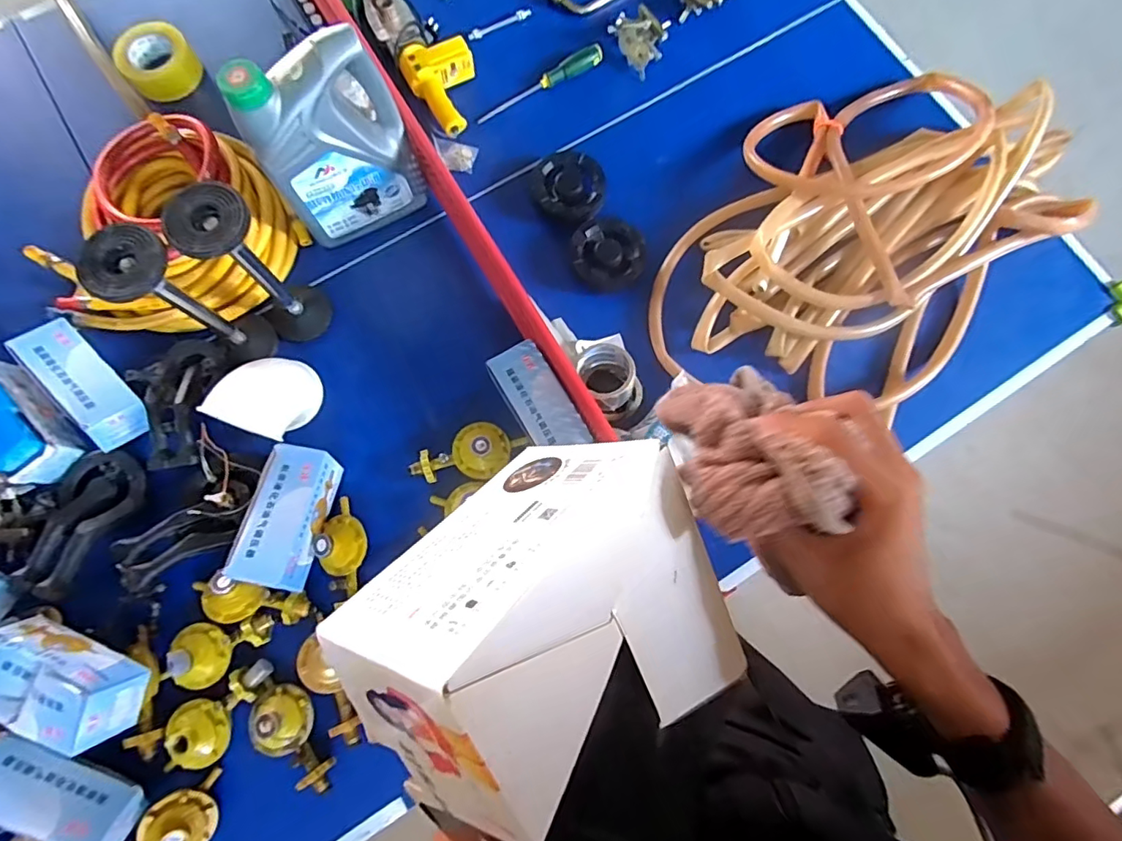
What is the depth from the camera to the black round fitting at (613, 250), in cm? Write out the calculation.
Edges: (570, 254), (646, 254)
Actual size across the line of sight ~ 12.3 cm
Apparent size = 646 - 570 = 76 px
Focal length ~ 540 px
Distance = focal length * actual size / apparent size = 540 * 12.3 / 76 = 87.4 cm
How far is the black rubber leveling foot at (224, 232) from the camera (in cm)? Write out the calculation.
Edges: (173, 195), (329, 325)
Actual size across the line of sight ~ 28.1 cm
Apparent size = sqrt((329 - 173)**2 + (325 - 195)**2) = 203 px
Distance = focal length * actual size / apparent size = 540 * 28.1 / 203 = 74.7 cm
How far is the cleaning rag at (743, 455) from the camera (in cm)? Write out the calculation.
Edges: (682, 475), (855, 477)
Actual size across the line of sight ~ 9.9 cm
Apparent size = sqrt((855 - 682)**2 + (477 - 475)**2) = 173 px
Distance = focal length * actual size / apparent size = 540 * 9.9 / 173 = 30.9 cm
